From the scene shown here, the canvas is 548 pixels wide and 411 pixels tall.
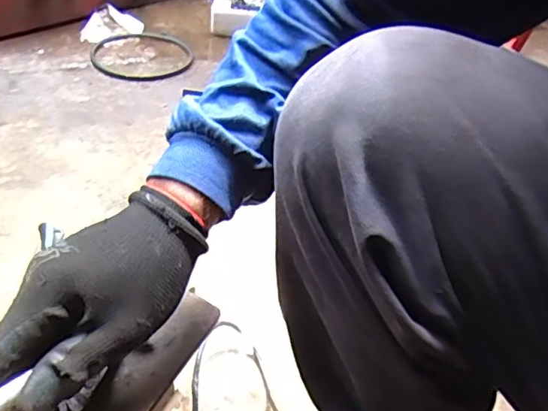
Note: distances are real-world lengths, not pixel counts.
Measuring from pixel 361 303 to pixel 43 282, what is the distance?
7.32 inches

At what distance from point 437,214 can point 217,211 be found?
14.1 cm

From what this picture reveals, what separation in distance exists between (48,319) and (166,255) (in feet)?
0.26

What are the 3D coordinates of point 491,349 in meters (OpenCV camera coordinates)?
(0.119, 0.080, 0.313)

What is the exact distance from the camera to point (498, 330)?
304mm

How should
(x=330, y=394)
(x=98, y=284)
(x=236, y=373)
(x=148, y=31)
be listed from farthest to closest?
1. (x=148, y=31)
2. (x=236, y=373)
3. (x=330, y=394)
4. (x=98, y=284)

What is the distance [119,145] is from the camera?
3.499 feet

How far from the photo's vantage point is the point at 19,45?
133.9cm

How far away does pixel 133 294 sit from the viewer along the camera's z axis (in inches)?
11.92

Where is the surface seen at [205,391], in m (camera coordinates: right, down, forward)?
(-0.092, 0.241, 0.673)

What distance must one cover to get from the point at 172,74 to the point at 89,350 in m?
1.14

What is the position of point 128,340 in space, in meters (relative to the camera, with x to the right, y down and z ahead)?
(-0.087, 0.080, 0.300)

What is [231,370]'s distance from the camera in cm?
70.6

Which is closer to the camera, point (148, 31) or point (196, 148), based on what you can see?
point (196, 148)

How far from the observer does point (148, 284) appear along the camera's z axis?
31.0cm

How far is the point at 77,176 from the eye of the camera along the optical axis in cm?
96.2

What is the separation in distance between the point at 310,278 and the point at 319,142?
0.11 meters

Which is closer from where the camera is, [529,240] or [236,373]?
[529,240]

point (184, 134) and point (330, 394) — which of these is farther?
point (330, 394)

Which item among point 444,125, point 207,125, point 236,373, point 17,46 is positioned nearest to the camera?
point 444,125

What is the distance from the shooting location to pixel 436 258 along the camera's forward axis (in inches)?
11.09

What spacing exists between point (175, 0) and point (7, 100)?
2.814ft

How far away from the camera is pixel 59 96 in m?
1.17
